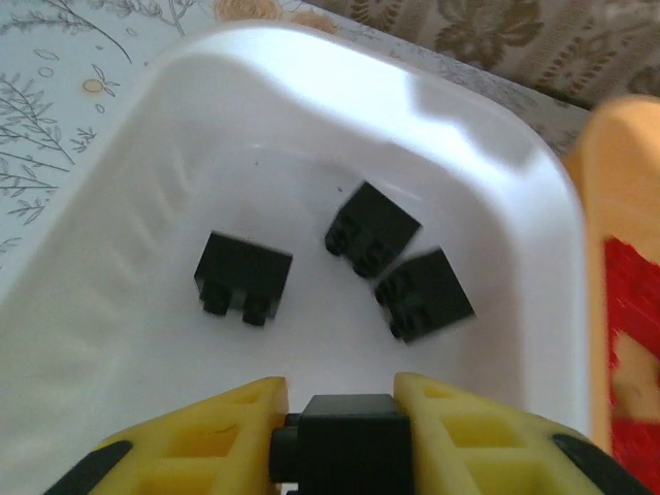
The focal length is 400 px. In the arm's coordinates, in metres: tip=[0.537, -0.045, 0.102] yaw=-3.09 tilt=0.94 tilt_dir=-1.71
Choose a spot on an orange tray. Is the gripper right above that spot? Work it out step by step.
Orange tray: at (619, 155)
Where the gripper would land: (341, 395)
Gap right in the picture ≈ 0.159 m
Gap up in the picture ≈ 0.123 m
Picture right, in the arm's axes = (cos(yaw), sin(yaw)) = (cos(-3.09), sin(-3.09)) = (-0.999, -0.052)
Picture up, in the arm's axes = (-sin(yaw), cos(yaw)) = (0.052, -0.999)
Move = gap right × picture right + gap up × picture up = 0.159 × (-0.999, -0.052) + 0.123 × (0.052, -0.999) = (-0.152, -0.131) m
Target = tip + move = (0.537, -0.045) + (-0.152, -0.131) = (0.385, -0.176) m
Length of the move = √((-0.152)² + (-0.131)²) = 0.201 m
Lined up (within 0.02 m)? 0.201 ≥ 0.02, so no
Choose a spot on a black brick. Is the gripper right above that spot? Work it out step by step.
Black brick: at (345, 443)
Where the gripper would land: (341, 395)
Gap right in the picture ≈ -0.005 m
Gap up in the picture ≈ -0.011 m
Picture right, in the arm's axes = (cos(yaw), sin(yaw)) = (cos(-3.09), sin(-3.09)) = (-0.999, -0.052)
Picture up, in the arm's axes = (-sin(yaw), cos(yaw)) = (0.052, -0.999)
Move = gap right × picture right + gap up × picture up = -0.005 × (-0.999, -0.052) + (-0.011) × (0.052, -0.999) = (0.004, 0.011) m
Target = tip + move = (0.537, -0.045) + (0.004, 0.011) = (0.541, -0.034) m
Length of the move = √(0.004² + 0.011²) = 0.012 m
Lined up (within 0.02 m)? 0.012 < 0.02, so yes
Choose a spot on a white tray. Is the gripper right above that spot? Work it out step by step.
White tray: at (495, 175)
Where the gripper would land: (341, 395)
Gap right in the picture ≈ 0.078 m
Gap up in the picture ≈ 0.094 m
Picture right, in the arm's axes = (cos(yaw), sin(yaw)) = (cos(-3.09), sin(-3.09)) = (-0.999, -0.052)
Picture up, in the arm's axes = (-sin(yaw), cos(yaw)) = (0.052, -0.999)
Move = gap right × picture right + gap up × picture up = 0.078 × (-0.999, -0.052) + 0.094 × (0.052, -0.999) = (-0.073, -0.098) m
Target = tip + move = (0.537, -0.045) + (-0.073, -0.098) = (0.464, -0.143) m
Length of the move = √((-0.073)² + (-0.098)²) = 0.122 m
Lined up (within 0.02 m)? 0.122 ≥ 0.02, so no
